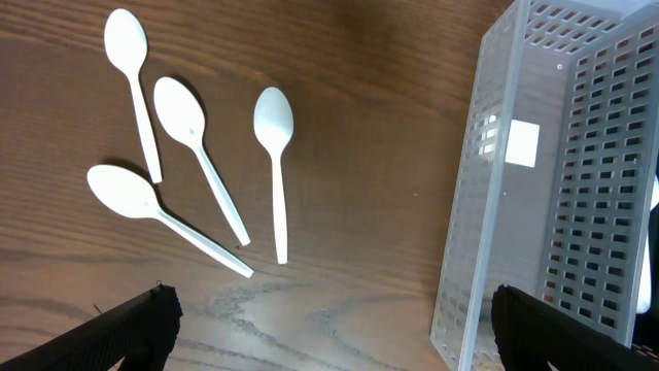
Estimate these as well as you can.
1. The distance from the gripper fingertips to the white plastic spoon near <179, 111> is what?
Something like 276 mm.
